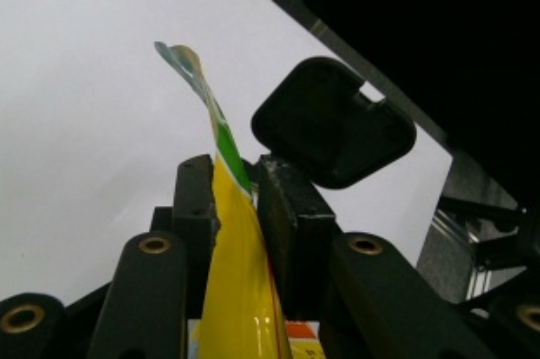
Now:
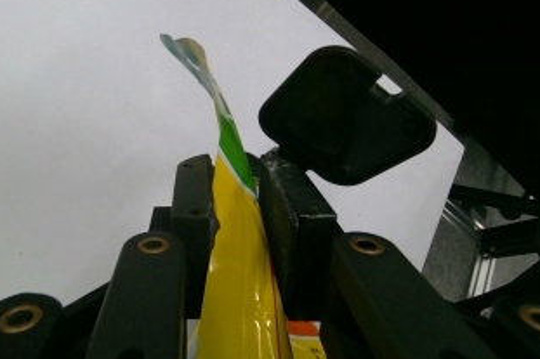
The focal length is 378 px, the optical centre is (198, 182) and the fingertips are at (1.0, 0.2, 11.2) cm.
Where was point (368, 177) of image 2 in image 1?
[356, 181]
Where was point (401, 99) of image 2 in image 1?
[383, 106]
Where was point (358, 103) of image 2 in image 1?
[344, 109]
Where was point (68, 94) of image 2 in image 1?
[69, 103]
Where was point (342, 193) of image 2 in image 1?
[332, 197]
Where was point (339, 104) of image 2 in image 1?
[326, 111]
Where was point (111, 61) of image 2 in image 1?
[110, 73]
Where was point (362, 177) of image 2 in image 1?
[349, 181]
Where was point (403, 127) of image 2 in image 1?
[386, 132]
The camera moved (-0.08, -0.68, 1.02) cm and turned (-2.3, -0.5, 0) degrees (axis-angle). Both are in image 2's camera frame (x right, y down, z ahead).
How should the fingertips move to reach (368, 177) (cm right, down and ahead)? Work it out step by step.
Same point in image 1: (356, 181)
Lens distortion: small
Corrected for the turn = (356, 181) rotated by (2.3, 0.5, 0) degrees = (360, 166)
Parallax in y = 166 - 177 = -11 px
Pixels from centre = 166 - 182 = -16 px
Depth = (focal length × move down - pixels from centre × move ahead) / parallax = (378 × (-0.68) - (-16) × 1.02) / (-11) = (-257.04 - (-16.32)) / (-11) = -240.72 / (-11) = 21.9 cm
Right of the camera ≈ 10.0 cm
Down from the camera ≈ -0.3 cm
From the fingertips = (right, down, depth) - fingertips = (10.0, -0.3, 21.9) - (1.0, 0.2, 11.2) = (9.0, -0.5, 10.7) cm
If I closed now, would that point be between the fingertips? no
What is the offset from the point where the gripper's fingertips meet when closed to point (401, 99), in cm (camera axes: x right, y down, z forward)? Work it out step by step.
Same point in image 1: (383, 106)
Lens distortion: small, but the parallax is too slight for a reliable depth
Depth by eye ≈ 17.1 cm
Right of the camera = (x - centre x) × depth / focal length = (401 - 198) × 17.1 / 378 = 9.2 cm
Down from the camera = (y - centre y) × depth / focal length = (99 - 182) × 17.1 / 378 = -3.8 cm
From the fingertips = (right, down, depth) - fingertips = (9.2, -3.8, 17.1) - (1.0, 0.2, 11.2) = (8.2, -4.0, 5.9) cm
If I closed now, would that point be between the fingertips? no
